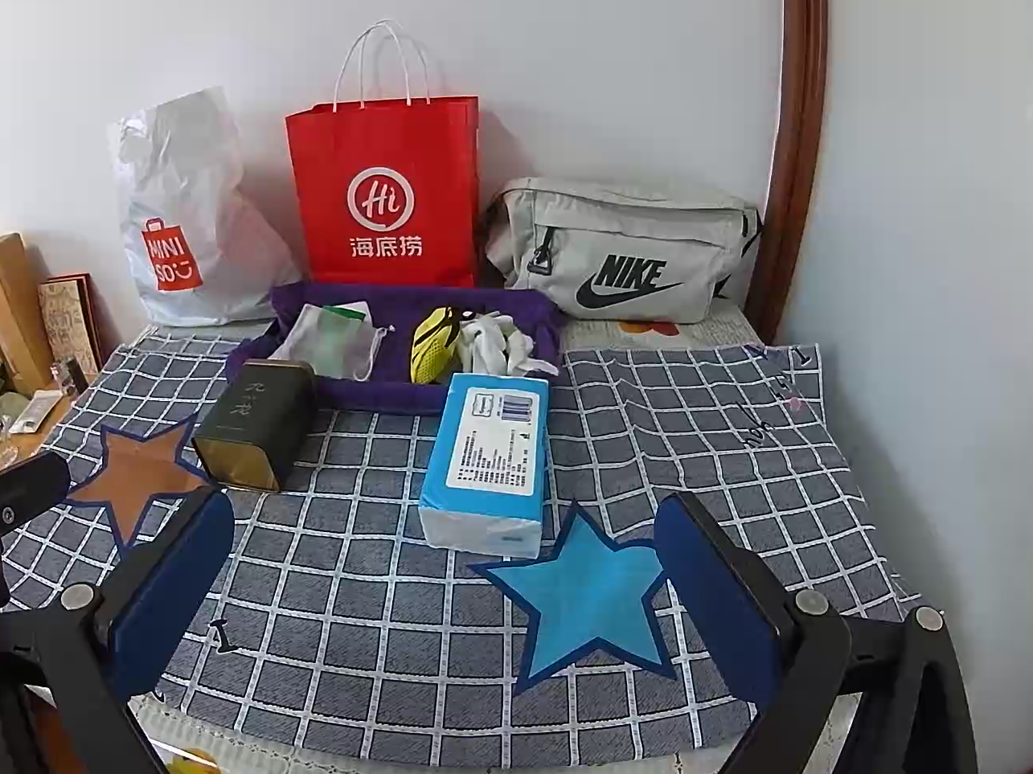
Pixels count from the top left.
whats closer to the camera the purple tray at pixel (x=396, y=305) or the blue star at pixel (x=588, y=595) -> The blue star
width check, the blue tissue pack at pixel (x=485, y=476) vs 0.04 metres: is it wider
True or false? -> True
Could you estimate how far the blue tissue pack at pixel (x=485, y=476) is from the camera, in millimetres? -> About 358 millimetres
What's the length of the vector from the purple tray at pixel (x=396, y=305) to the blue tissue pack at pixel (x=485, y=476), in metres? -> About 0.343 metres
